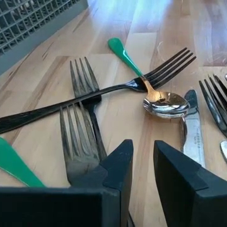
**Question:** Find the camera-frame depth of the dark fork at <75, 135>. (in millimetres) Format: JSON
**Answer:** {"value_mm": 184}

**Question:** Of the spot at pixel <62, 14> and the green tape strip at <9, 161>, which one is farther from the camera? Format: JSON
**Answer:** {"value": "spot at pixel <62, 14>"}

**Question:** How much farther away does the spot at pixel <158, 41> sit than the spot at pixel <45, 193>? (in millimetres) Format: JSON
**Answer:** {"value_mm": 234}

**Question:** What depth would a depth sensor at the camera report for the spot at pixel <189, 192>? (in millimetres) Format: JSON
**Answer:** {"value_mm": 59}

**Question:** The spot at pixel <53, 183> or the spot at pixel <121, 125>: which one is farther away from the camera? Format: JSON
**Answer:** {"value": "spot at pixel <121, 125>"}

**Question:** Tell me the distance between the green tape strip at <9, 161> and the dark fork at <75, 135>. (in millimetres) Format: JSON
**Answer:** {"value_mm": 58}

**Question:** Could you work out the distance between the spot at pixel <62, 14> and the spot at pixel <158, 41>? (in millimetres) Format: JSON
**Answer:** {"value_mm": 171}

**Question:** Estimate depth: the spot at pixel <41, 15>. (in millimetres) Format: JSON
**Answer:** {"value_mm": 300}

